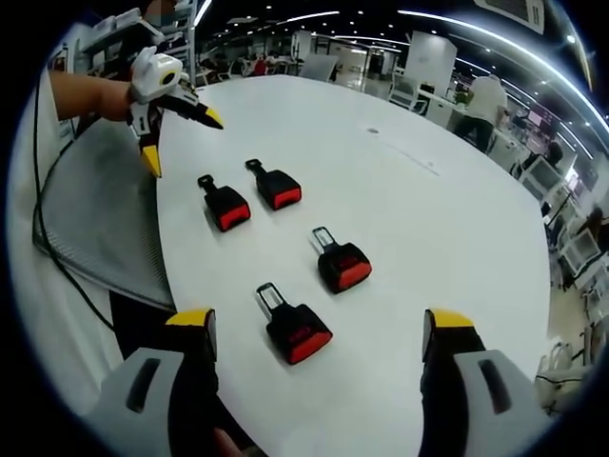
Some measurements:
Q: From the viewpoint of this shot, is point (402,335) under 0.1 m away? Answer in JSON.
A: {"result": false}
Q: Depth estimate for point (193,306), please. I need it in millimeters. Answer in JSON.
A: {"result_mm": 191}
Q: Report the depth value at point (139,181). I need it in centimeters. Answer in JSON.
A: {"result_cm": 34.0}
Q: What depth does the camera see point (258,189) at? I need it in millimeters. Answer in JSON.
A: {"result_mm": 338}
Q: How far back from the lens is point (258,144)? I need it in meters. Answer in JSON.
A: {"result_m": 0.463}
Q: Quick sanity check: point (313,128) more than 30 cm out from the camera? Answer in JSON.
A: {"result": true}
